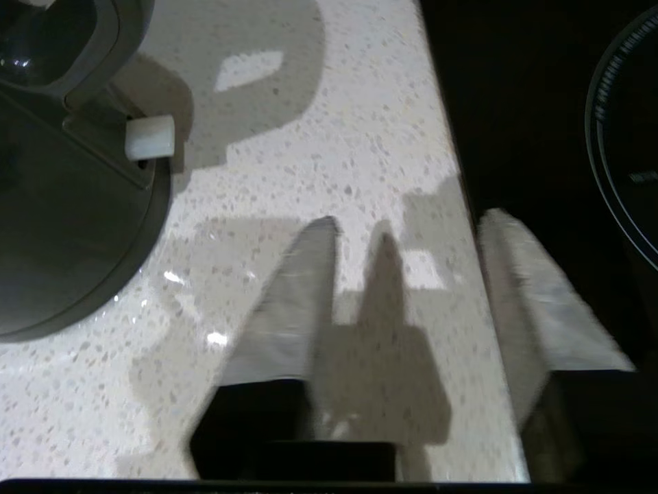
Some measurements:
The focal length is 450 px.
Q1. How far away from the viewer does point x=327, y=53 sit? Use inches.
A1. Point x=327, y=53 sits about 10.0 in away.

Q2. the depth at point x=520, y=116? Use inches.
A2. That's 8.8 in.

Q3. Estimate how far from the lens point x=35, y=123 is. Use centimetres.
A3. Close to 15.5 cm.

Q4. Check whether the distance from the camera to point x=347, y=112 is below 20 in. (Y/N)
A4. Y

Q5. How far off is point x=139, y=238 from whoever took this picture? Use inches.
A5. 8.7 in or so.

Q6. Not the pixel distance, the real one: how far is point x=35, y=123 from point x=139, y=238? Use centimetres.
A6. That's roughly 7.6 cm.

